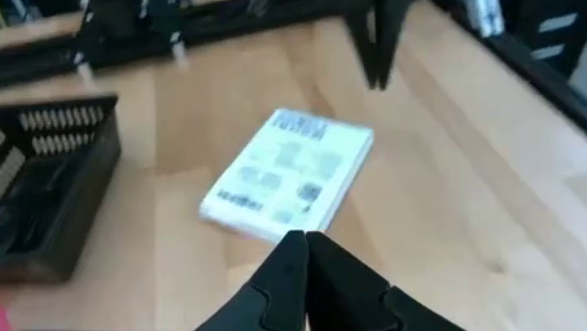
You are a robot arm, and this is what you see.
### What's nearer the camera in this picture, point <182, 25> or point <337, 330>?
Point <337, 330>

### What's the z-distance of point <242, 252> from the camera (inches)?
10.8 inches

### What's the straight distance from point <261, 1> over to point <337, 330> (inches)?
18.1 inches

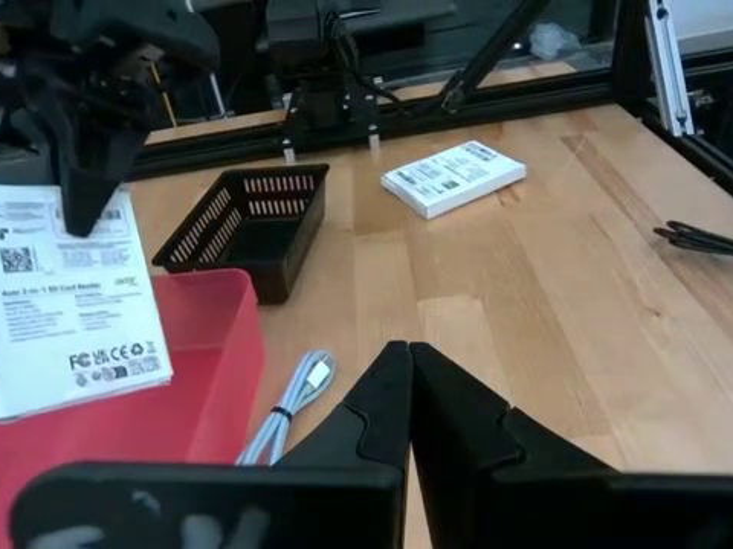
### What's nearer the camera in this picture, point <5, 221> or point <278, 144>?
Point <5, 221>

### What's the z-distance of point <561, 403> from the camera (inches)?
11.6 inches

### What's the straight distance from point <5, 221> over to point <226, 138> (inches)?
17.9 inches

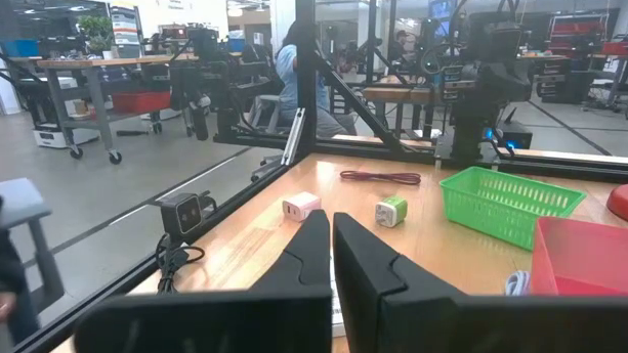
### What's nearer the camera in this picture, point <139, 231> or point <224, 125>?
Point <224, 125>

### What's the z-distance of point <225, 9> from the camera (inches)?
167.8 inches

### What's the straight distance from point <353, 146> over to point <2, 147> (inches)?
187.8 inches

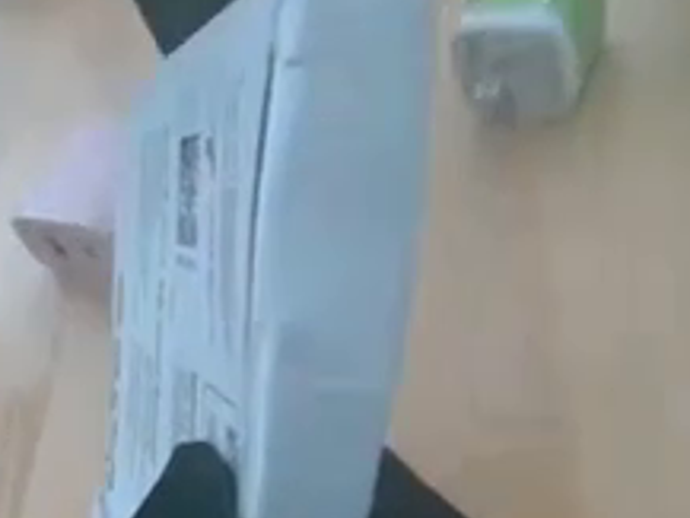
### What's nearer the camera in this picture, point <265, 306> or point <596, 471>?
Point <265, 306>

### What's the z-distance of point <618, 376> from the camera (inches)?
9.3 inches

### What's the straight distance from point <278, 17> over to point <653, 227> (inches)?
7.7 inches

